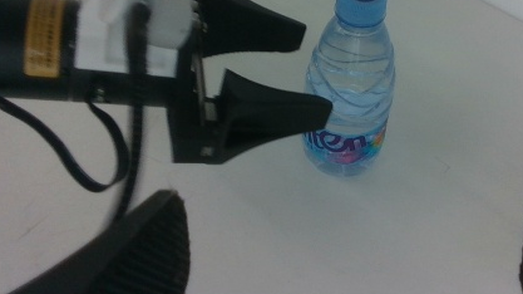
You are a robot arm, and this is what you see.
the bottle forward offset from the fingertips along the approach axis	24 cm
